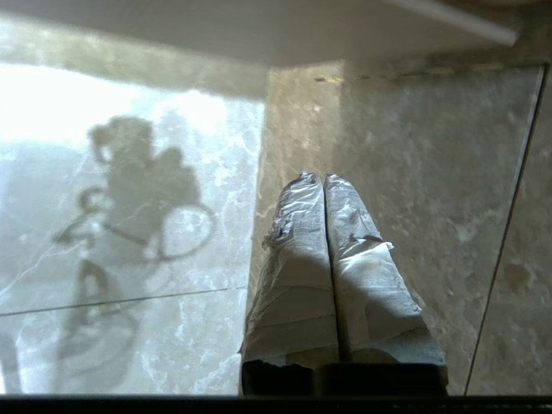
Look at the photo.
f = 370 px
Looking through the camera, the floor tiles located at 92,230 is about 56.7 centimetres away.
From the viewpoint of this photo, the surface at 132,267 is 60.8 centimetres away.
Of the surface at 235,225 and the surface at 79,248, the one in front from the camera's view is the surface at 79,248.
The segment joining the surface at 226,135 and the surface at 132,267 has a length of 26.0 centimetres.
Of the two, the surface at 226,135 and the surface at 335,134, the farther is the surface at 226,135.
The camera is separated from the surface at 139,179 by 57.5 centimetres.
From the surface at 335,134 to the floor tiles located at 92,230 it is 38.6 centimetres.
In this image, the depth of the surface at 458,268 is roughly 30.9 centimetres.
